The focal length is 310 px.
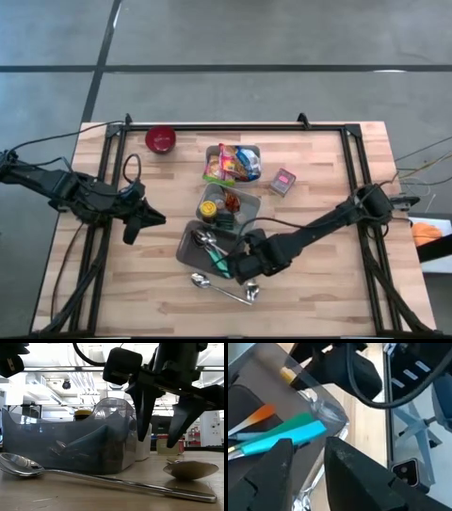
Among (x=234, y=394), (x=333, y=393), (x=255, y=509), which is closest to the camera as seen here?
(x=255, y=509)

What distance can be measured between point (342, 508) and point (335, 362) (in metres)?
0.266

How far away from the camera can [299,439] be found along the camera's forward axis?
13.88 inches

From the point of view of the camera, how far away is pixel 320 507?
389mm

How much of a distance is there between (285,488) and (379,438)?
1.551 feet

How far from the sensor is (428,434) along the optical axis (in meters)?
2.196

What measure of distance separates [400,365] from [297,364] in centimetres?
53.2

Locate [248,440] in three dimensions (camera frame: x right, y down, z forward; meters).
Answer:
(-0.096, 0.015, 0.322)

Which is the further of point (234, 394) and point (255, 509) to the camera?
point (234, 394)

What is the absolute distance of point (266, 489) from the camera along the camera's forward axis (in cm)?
6.8

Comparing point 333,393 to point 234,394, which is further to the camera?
point 333,393

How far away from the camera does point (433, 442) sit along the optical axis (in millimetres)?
2272

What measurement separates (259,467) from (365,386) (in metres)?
0.258

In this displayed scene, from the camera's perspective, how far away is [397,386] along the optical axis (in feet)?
3.000

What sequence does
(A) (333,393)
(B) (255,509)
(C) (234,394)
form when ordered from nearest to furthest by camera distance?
1. (B) (255,509)
2. (C) (234,394)
3. (A) (333,393)

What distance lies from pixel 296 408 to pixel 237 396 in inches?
2.88

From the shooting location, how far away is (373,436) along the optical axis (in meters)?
0.531

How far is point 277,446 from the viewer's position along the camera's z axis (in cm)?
9.6

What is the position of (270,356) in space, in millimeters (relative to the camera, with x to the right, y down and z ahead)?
(-82, -84, 361)

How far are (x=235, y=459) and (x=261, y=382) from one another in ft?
0.344

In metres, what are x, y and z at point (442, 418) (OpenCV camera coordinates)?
(0.509, -0.048, 1.718)

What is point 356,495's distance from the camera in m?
0.077

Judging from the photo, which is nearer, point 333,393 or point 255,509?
point 255,509
